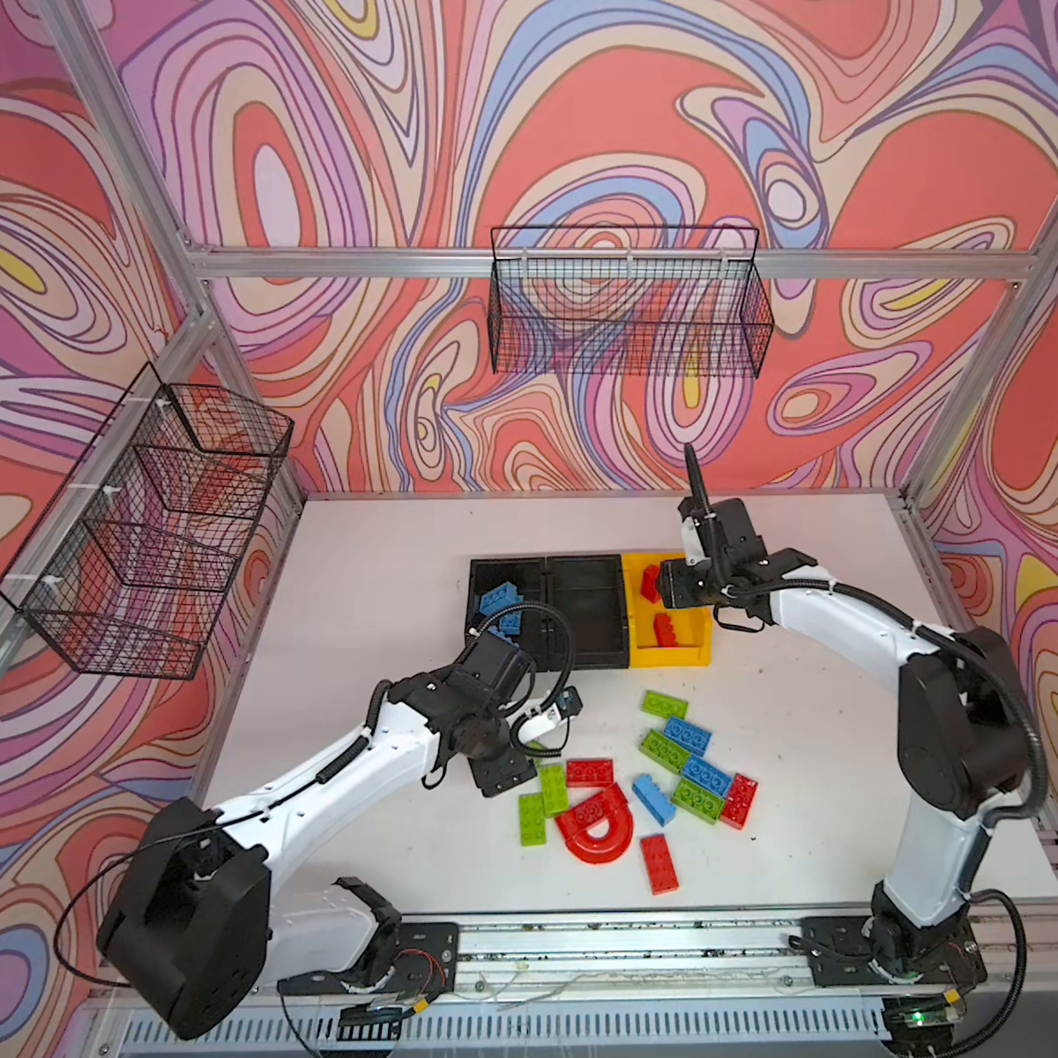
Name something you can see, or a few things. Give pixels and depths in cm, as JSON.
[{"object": "green lego brick", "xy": [674, 709], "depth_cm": 94.8}, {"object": "red lego brick", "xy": [664, 629], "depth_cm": 101.6}, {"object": "red lego brick right inner", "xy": [741, 791], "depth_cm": 86.2}, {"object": "blue lego brick", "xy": [697, 739], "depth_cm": 90.8}, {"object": "blue lego brick", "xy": [712, 779], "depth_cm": 86.6}, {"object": "green lego brick", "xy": [659, 748], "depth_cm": 89.4}]
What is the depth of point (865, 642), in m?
0.568
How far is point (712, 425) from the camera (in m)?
1.181
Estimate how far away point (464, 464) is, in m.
1.232
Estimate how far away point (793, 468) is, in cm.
125.6
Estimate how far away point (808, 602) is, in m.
0.636
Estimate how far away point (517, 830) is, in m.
0.840
